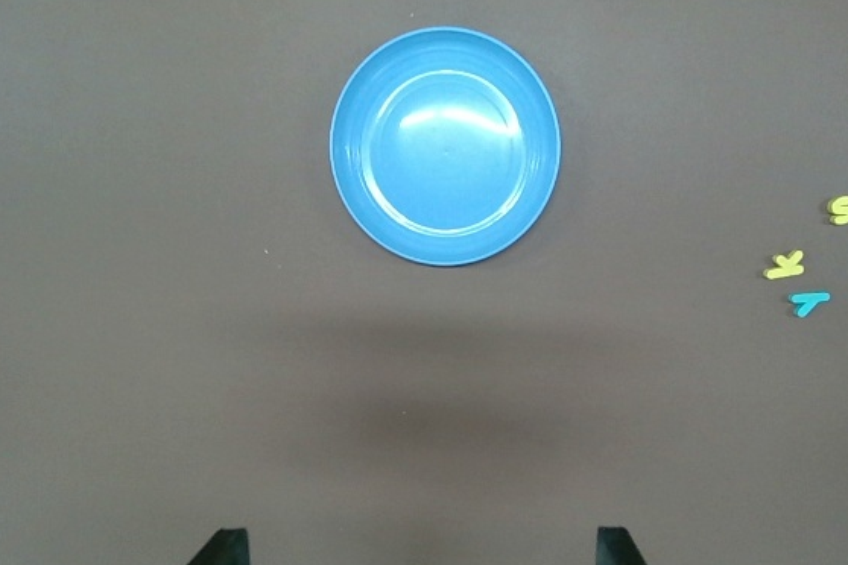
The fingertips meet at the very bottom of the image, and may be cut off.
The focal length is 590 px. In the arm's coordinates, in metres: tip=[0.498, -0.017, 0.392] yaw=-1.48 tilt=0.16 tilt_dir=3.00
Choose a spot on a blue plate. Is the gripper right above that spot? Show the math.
Blue plate: at (446, 146)
Where the gripper would land: (466, 280)
Error right in the image ~ -0.017 m
Error up in the image ~ 0.120 m
Image right, in the arm's axes = (cos(yaw), sin(yaw)) = (cos(-1.48), sin(-1.48)) = (0.091, -0.996)
Image up, in the arm's axes = (-sin(yaw), cos(yaw)) = (0.996, 0.091)
Move = error right * image right + error up * image up = -0.017 * (0.091, -0.996) + 0.120 * (0.996, 0.091) = (0.118, 0.028) m
Target = tip + move = (0.498, -0.017) + (0.118, 0.028) = (0.616, 0.011) m
Distance to move = sqrt(0.118**2 + 0.028**2) = 0.121 m
Lined up (within 0.02 m)? 0.121 >= 0.02, so no
